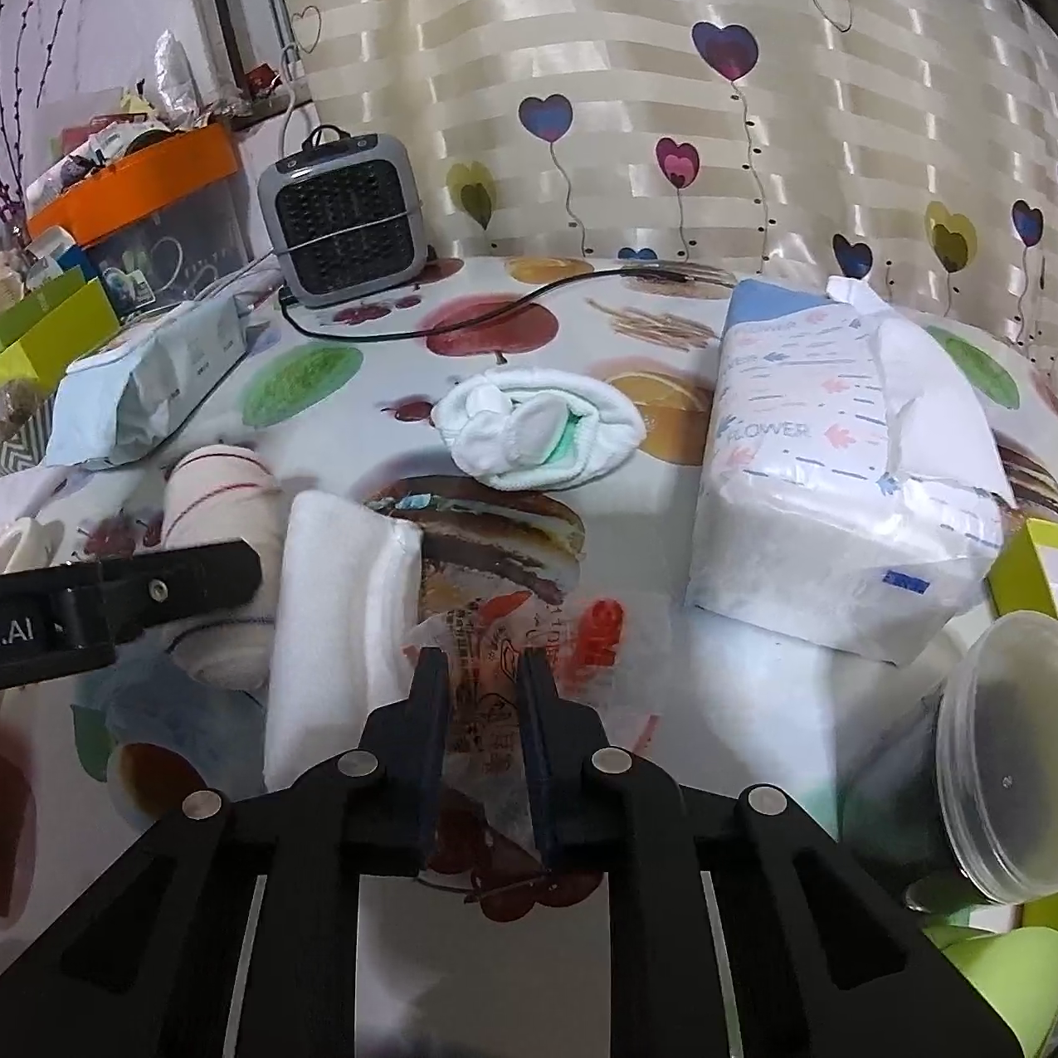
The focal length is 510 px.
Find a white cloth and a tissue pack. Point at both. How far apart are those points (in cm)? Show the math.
White cloth: pixel (519, 430), depth ~ 16.5 cm
Tissue pack: pixel (855, 486), depth ~ 9.6 cm
Offset in the image plane ~ 7.9 cm
Depth offset = 16.5 - 9.6 = 6.9 cm
Total distance = sqrt(offset in the image plane**2 + depth offset**2) = sqrt(7.9**2 + 6.9**2) = 10.5 cm
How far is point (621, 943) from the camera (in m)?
0.047
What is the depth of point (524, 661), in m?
0.113
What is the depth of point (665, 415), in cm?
21.8
